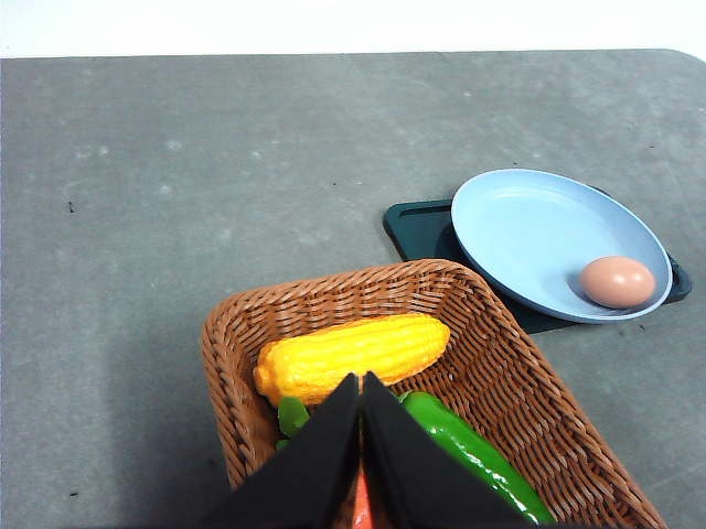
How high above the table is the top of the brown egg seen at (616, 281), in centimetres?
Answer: 4.7 cm.
